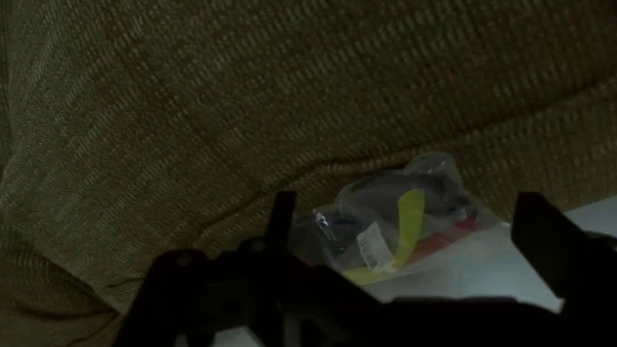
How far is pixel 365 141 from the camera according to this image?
188mm

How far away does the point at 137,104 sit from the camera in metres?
0.206

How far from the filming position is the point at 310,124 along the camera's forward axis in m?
0.189

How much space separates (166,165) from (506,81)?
0.556ft

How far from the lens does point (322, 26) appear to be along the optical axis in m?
0.160

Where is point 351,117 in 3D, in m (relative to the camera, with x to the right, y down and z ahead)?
(0.019, -0.025, 0.181)

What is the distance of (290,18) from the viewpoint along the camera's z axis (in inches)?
6.36

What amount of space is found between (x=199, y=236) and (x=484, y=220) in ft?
0.534

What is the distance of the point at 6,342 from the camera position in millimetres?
367

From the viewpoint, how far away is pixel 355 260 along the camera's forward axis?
0.735 ft

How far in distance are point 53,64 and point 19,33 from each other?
0.043m

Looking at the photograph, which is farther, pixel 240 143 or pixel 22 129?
pixel 22 129

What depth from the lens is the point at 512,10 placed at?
5.64 inches

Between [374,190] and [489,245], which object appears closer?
[374,190]

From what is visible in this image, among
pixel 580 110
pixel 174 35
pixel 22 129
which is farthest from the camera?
pixel 22 129

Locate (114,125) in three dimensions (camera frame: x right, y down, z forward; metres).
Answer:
(-0.100, -0.025, 0.216)

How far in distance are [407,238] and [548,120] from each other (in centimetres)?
8.3

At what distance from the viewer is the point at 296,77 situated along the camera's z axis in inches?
6.91

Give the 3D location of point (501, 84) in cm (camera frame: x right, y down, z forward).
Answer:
(7.6, -3.5, 15.9)

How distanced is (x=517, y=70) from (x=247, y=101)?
114mm

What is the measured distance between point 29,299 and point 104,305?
53 mm

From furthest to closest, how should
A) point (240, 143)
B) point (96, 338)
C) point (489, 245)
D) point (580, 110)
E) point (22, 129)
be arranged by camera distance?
point (96, 338) → point (489, 245) → point (22, 129) → point (240, 143) → point (580, 110)

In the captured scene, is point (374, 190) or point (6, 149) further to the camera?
point (6, 149)
